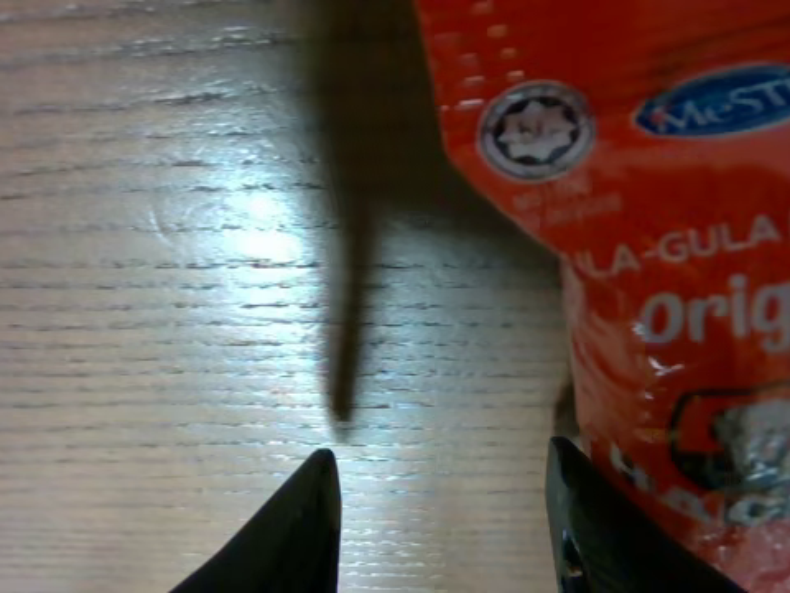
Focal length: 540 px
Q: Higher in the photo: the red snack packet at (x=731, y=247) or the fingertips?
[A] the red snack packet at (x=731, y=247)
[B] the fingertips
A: A
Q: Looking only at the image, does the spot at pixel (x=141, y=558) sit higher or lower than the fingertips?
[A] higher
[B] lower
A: B
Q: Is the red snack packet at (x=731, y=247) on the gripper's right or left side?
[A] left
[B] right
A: B
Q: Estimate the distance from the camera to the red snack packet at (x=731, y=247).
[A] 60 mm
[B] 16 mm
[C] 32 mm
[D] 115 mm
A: A
